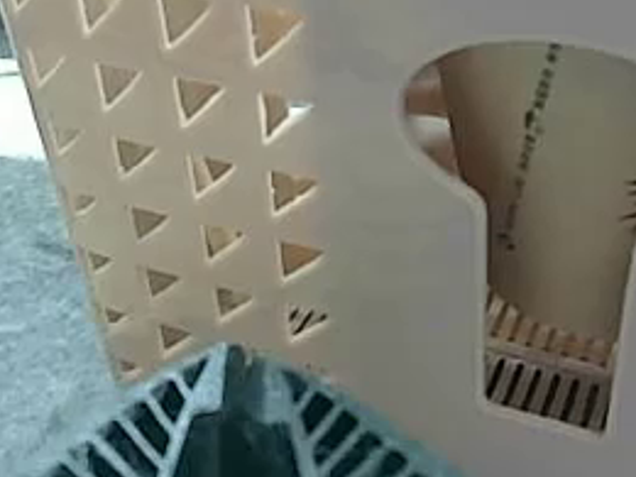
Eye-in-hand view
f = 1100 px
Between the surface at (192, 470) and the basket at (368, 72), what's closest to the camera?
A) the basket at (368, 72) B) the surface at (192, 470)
B
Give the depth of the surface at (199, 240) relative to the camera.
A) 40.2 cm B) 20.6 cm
B
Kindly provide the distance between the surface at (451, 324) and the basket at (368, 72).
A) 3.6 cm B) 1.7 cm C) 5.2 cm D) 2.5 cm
C
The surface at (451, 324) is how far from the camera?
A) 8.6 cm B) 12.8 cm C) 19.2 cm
C
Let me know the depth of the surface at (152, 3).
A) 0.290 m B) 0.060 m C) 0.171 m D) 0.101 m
C
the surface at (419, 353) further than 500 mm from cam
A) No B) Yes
A
